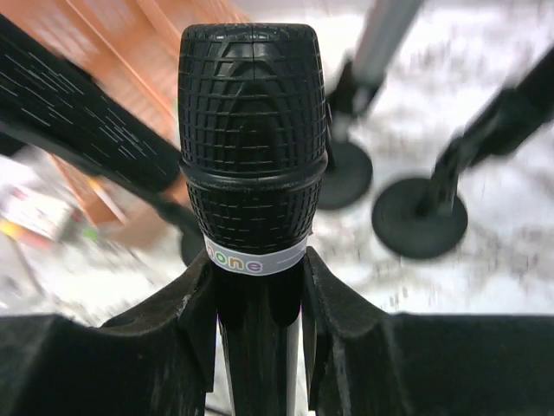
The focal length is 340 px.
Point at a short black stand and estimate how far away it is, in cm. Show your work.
Position in the image: (416, 236)
Opposite edges: (379, 197), (457, 243)
Size in pixels = sqrt((457 - 379)**2 + (243 - 197)**2) = 91 px
True size ~ 10.5 cm
Distance = focal length * true size / size in pixels = 340 * 10.5 / 91 = 39.2 cm
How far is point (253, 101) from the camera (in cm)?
7.9
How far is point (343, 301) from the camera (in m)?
0.09
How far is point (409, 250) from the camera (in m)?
0.40
